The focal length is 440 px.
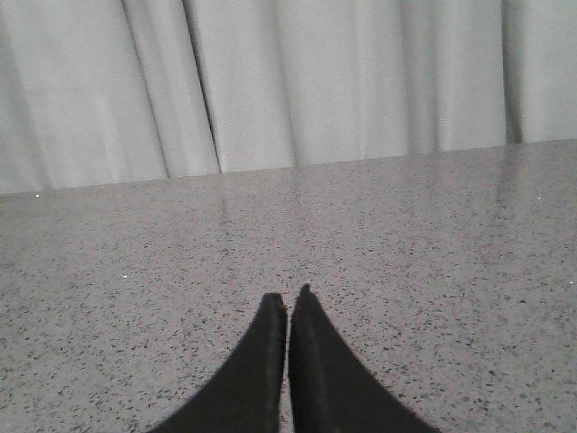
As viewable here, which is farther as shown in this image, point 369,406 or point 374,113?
point 374,113

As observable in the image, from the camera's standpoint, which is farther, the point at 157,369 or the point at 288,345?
the point at 157,369

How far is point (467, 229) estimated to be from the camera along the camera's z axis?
382mm

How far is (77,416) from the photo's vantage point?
22.6cm

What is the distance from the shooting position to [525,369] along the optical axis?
0.228 metres

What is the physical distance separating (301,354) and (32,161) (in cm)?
63.8

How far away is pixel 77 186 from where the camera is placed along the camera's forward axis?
0.623 metres

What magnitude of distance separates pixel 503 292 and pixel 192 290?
0.702ft

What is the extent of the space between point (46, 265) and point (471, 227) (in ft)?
1.219

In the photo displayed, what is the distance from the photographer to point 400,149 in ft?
2.003

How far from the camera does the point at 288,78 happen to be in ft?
1.967

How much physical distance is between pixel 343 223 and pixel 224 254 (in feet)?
0.381

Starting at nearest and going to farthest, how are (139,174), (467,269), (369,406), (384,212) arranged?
(369,406)
(467,269)
(384,212)
(139,174)

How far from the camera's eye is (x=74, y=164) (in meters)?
0.614

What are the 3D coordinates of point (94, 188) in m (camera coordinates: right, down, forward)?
(-0.263, -0.013, 0.603)

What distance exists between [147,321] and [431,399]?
0.601 feet

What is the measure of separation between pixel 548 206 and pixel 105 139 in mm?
524

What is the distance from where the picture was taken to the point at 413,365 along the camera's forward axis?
0.778 ft

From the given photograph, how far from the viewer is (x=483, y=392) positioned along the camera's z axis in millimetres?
216

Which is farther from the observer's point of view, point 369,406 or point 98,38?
point 98,38

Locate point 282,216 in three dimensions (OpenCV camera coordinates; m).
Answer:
(-0.007, 0.019, 0.447)

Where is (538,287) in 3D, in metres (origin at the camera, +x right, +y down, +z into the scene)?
(0.163, 0.058, 0.293)

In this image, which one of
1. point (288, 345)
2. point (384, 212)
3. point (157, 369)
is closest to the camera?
point (288, 345)
